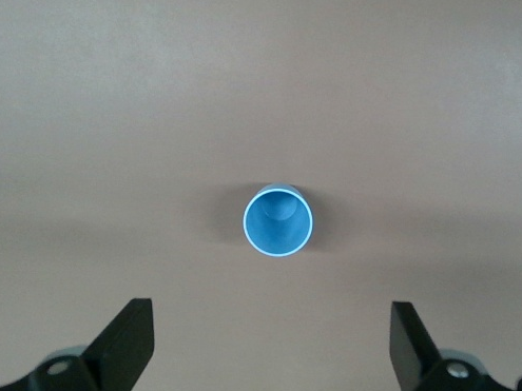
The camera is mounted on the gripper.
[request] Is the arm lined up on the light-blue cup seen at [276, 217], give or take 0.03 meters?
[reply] Nope.
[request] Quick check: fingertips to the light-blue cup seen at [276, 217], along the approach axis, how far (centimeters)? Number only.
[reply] 39.5
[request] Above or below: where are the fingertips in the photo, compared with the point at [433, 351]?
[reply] Above.
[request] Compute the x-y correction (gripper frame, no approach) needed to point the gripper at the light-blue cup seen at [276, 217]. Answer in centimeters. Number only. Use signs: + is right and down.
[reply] (-2.0, 6.3)
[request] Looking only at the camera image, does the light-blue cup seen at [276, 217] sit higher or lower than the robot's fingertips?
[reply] Higher.
